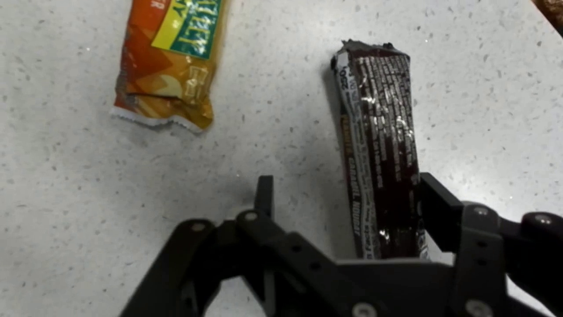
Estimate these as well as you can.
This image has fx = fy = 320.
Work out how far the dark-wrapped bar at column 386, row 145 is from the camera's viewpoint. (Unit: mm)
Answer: around 139 millimetres
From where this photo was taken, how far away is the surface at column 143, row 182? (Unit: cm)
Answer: around 17.3 centimetres
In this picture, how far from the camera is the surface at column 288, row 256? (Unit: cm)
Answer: around 8.9 centimetres
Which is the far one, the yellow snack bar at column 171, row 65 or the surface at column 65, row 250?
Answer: the surface at column 65, row 250
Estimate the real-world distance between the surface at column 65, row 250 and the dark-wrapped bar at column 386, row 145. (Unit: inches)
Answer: around 7.1 inches
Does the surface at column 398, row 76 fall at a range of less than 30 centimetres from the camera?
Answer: yes
